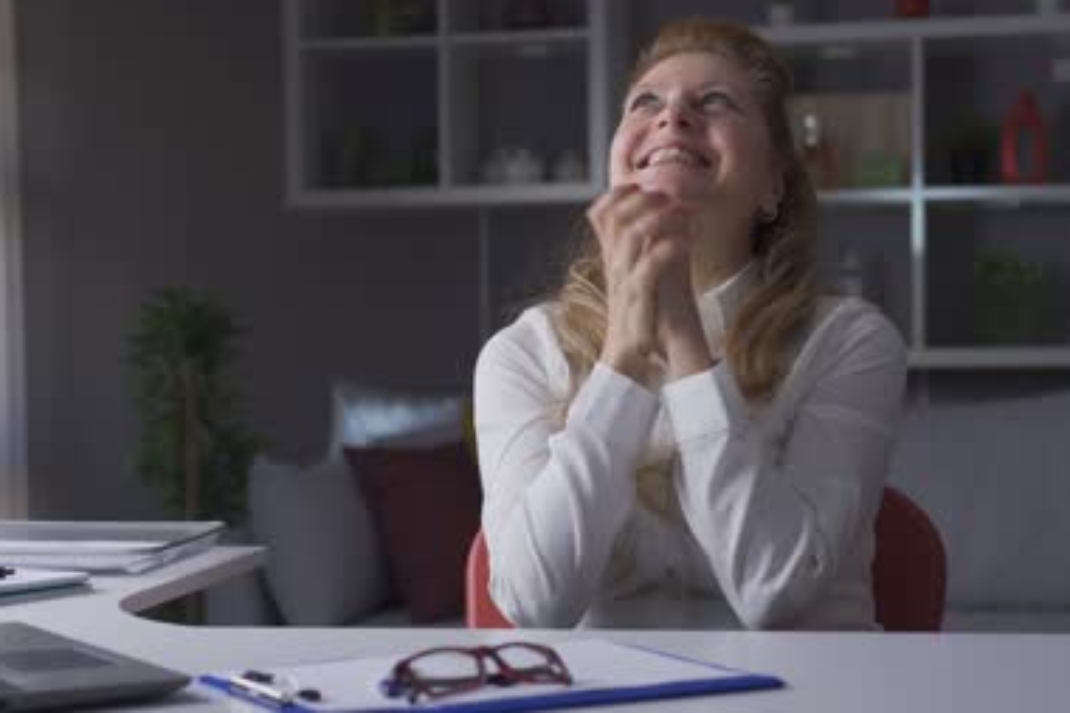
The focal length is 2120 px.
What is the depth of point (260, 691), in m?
1.453
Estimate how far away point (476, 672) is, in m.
1.466
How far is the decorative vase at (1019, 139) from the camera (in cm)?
546.5
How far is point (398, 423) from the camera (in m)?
4.996
